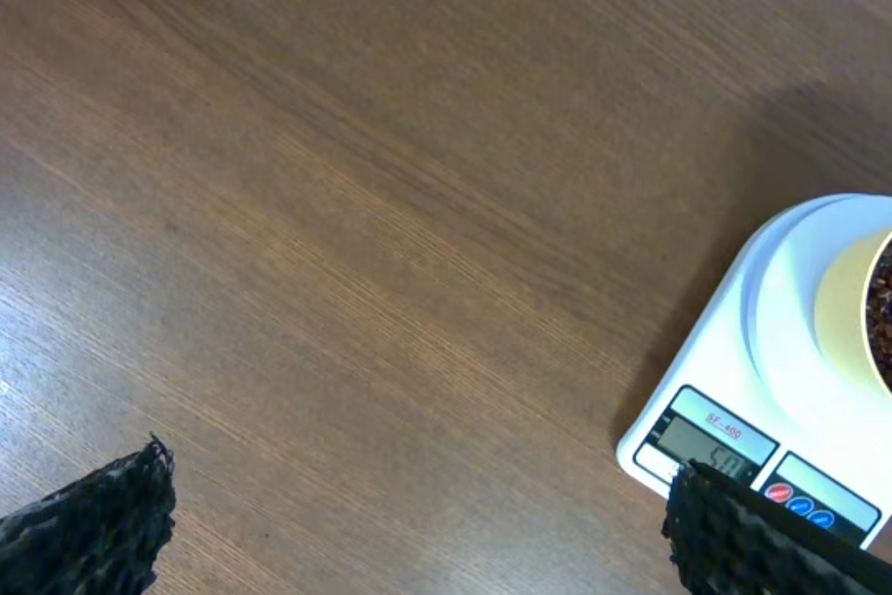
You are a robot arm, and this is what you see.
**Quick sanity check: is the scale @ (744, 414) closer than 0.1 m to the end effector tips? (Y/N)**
N

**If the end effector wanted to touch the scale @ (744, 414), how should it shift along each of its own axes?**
0.181 m to the right, then 0.122 m down, then 0.176 m forward

